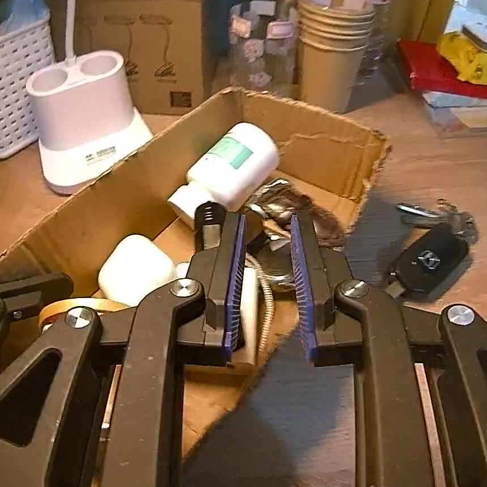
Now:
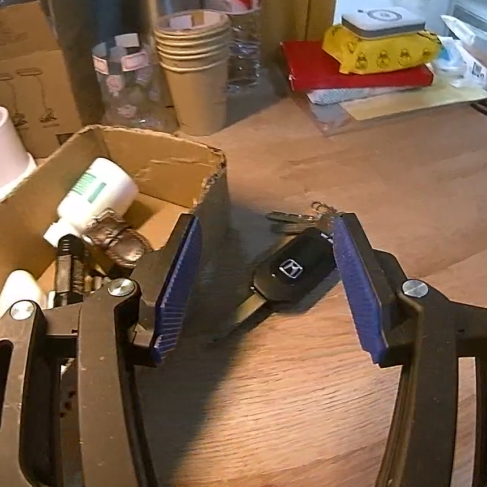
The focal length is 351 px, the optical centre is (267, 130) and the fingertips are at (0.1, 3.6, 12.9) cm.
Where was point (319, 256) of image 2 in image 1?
[453, 251]
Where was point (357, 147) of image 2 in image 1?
[469, 153]
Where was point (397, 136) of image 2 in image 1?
out of view
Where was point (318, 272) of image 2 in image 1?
[450, 265]
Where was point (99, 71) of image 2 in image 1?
[236, 33]
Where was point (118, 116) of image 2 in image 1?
[248, 83]
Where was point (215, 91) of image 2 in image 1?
[350, 75]
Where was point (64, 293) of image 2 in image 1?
[209, 266]
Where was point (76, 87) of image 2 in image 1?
[203, 46]
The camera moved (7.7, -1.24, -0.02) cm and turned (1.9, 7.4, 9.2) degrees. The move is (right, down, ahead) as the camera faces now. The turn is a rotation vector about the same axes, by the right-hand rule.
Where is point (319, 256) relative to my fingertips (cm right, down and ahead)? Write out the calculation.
Match in image 1: (453, 251)
Lens distortion: too large to triangulate
Depth ≈ 21.9 cm
Right of the camera ≈ 3.4 cm
Down from the camera ≈ 8.4 cm
Offset = (right, down, depth) − fingertips = (3.4, 8.4, 21.9) − (0.1, 3.6, 12.9) = (3.3, 4.8, 9.0) cm
Between the fingers? no
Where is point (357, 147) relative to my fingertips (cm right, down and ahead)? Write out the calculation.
Match in image 1: (469, 153)
Lens distortion: too large to triangulate
Depth ≈ 33.9 cm
Right of the camera ≈ 8.9 cm
Down from the camera ≈ 1.7 cm
Offset = (right, down, depth) − fingertips = (8.9, 1.7, 33.9) − (0.1, 3.6, 12.9) = (8.8, -1.9, 21.0) cm
Between the fingers? no
